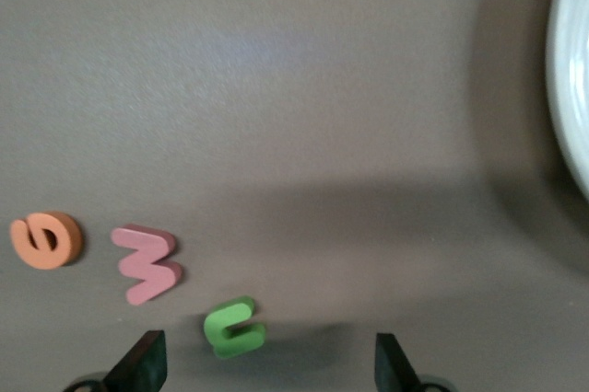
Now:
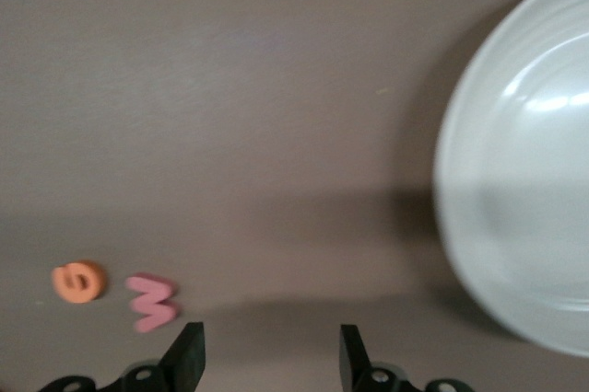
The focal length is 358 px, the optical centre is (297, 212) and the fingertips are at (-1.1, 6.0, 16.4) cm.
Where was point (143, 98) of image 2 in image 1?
out of view
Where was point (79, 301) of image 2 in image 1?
[45, 266]
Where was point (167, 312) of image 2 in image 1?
[168, 276]
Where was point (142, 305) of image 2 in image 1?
[133, 266]
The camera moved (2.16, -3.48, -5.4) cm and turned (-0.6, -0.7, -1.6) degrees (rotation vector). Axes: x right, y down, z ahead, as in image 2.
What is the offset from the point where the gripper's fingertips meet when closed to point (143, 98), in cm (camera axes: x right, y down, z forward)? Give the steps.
Same point in image 1: out of view, so can't triangulate
Depth by eye ≈ 19.7 cm
Right of the camera ≈ -8.6 cm
Down from the camera ≈ -6.4 cm
Offset = (right, down, depth) − fingertips = (-8.6, -6.4, 19.7) − (-1.1, 6.0, 16.4) = (-7.5, -12.4, 3.3) cm
Is that point where the fingertips would close? no
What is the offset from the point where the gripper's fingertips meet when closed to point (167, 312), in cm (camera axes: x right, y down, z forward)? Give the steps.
Same point in image 1: (168, 276)
Lens distortion: small
Without the rotation = (168, 276) rotated by (0.6, 0.7, 1.6) degrees = (171, 268)
Disparity in y = 268 − 312 = -44 px
Pixels from centre = 268 − 212 = 56 px
Depth = (focal length × move down − pixels from centre × move ahead) / disparity = (358 × (-3.48) − 56 × (-5.4)) / (-44) = (-1245.84 − (-302.4)) / (-44) = -943.44 / (-44) = 21.4 cm
Right of the camera = (x − centre x) × depth / focal length = (167 − 297) × 21.4 / 358 = -7.8 cm
Down from the camera = (y − centre y) × depth / focal length = (312 − 212) × 21.4 / 358 = 6.0 cm
Offset = (right, down, depth) − fingertips = (-7.8, 6.0, 21.4) − (-1.1, 6.0, 16.4) = (-6.7, 0.0, 5.0) cm
Is that point where the fingertips would close? no
